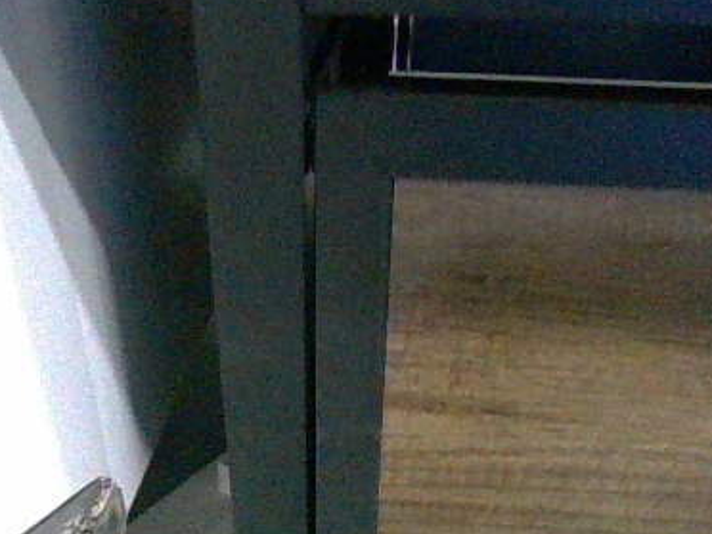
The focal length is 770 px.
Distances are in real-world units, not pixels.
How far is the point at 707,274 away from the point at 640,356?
0.04m

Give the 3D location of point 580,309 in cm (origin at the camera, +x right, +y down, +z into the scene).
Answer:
(7.7, 1.5, 26.1)

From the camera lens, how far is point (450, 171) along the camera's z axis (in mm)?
225

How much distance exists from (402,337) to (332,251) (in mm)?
47

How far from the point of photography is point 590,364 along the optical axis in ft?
0.89

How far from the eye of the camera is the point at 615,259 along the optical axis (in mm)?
251

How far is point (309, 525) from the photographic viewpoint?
307mm

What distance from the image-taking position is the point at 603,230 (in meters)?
0.25

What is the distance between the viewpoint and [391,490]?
0.30m

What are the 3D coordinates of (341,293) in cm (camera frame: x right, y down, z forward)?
(-0.5, 0.9, 24.9)

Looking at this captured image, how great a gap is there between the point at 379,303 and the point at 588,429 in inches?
3.98

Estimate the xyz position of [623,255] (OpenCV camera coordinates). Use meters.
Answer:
(0.087, -0.003, 0.250)

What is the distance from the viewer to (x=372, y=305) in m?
0.25

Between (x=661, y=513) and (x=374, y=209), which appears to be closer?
(x=374, y=209)

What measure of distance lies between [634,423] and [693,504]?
0.05 meters

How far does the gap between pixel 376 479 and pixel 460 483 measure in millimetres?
37

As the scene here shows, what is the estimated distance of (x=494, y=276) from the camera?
256mm

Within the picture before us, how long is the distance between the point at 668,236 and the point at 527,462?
10.5 cm

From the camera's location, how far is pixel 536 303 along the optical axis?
0.26 meters
